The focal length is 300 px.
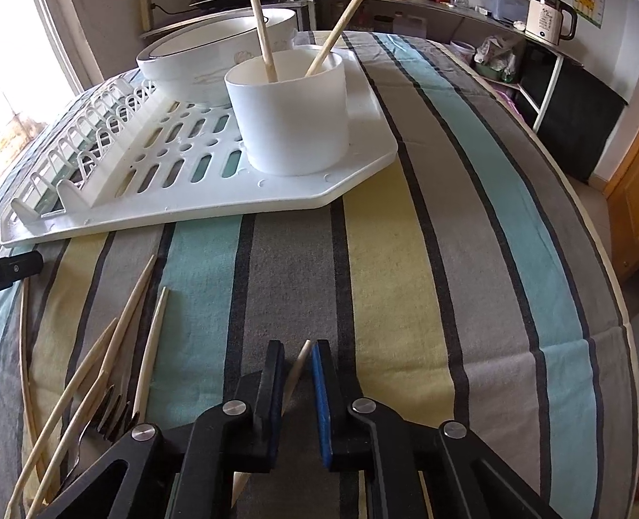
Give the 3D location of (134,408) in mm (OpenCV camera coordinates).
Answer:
(-85, 69, 105)

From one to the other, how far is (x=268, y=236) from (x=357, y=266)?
0.166 feet

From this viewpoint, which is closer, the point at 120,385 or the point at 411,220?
the point at 120,385

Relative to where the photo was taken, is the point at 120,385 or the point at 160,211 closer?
the point at 120,385

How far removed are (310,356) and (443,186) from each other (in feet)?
0.458

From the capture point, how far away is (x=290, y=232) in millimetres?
162

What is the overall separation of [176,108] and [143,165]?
110mm

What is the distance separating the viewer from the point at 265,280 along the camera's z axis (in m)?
0.145

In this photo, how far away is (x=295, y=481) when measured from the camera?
95 millimetres

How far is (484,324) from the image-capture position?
0.130 meters

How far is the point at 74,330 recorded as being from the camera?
12.9 cm

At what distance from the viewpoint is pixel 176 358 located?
123 mm

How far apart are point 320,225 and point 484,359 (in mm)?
113

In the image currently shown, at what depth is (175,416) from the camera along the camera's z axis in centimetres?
10.8

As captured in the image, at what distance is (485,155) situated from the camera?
203 millimetres

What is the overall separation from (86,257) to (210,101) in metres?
0.167

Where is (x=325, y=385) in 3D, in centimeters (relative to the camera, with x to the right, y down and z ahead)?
(0.2, 4.1, 8.9)

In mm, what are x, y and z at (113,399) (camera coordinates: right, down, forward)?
(-102, 69, 108)

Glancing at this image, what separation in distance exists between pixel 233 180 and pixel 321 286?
8.6 cm

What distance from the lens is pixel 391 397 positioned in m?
0.114

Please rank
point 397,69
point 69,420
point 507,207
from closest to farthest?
point 69,420
point 507,207
point 397,69

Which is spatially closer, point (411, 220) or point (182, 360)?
point (182, 360)

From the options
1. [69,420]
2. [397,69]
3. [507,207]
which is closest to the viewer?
[69,420]
